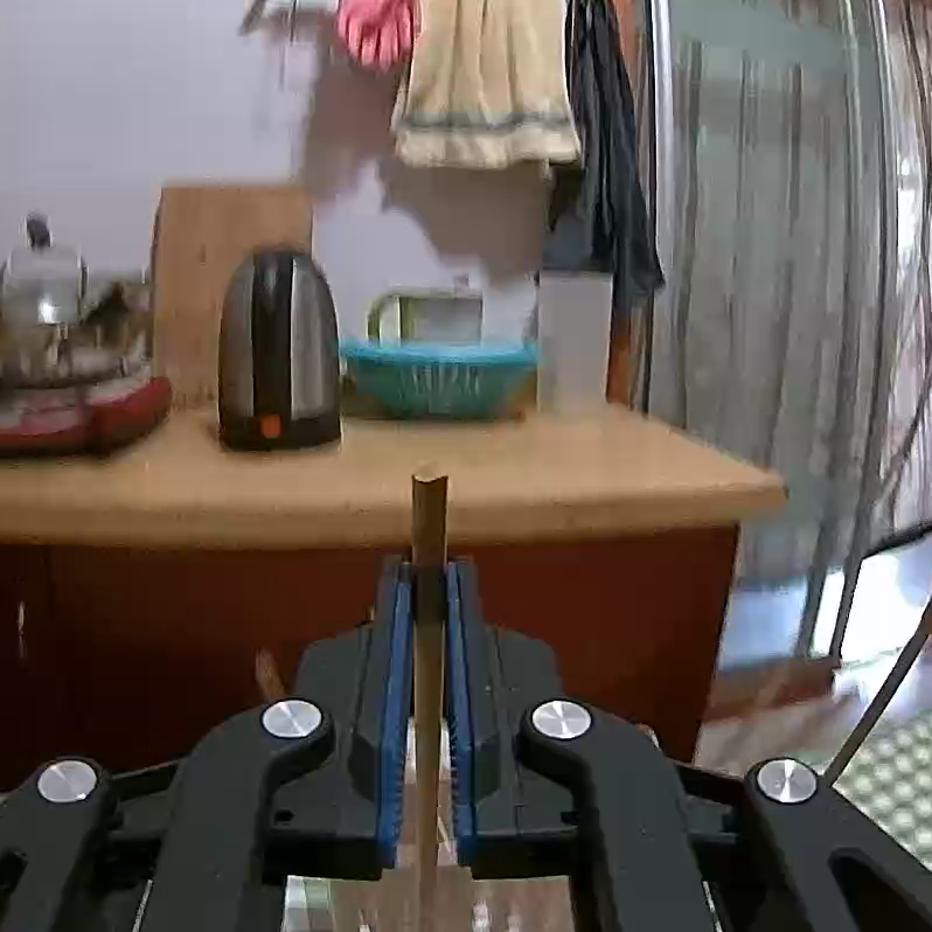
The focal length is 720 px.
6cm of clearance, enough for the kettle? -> no
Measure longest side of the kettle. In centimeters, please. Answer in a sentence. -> I'd guess 22.2cm.
